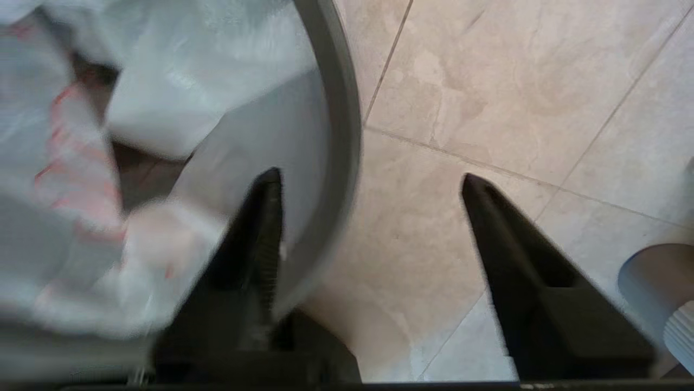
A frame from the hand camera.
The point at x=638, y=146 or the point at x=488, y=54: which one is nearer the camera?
The point at x=488, y=54

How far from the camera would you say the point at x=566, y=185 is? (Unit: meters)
0.494 m

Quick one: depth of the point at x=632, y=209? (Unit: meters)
0.526 m

